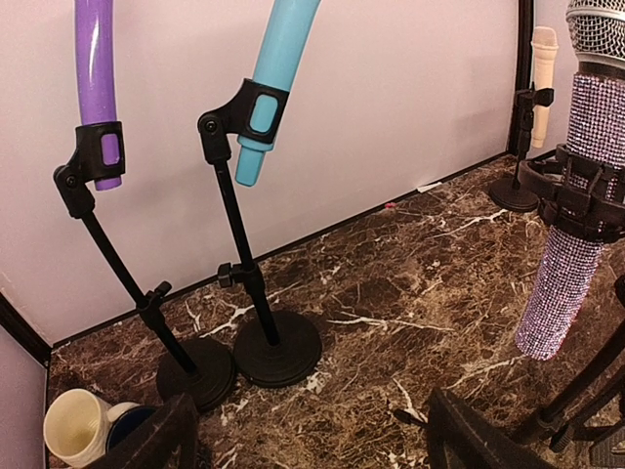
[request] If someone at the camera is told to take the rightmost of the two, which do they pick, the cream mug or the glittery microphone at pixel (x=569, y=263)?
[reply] The glittery microphone
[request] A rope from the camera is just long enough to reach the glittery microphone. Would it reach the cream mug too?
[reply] No
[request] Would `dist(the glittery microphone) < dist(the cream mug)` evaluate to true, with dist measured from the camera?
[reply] Yes
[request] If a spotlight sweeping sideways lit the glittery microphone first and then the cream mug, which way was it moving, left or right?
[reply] Left
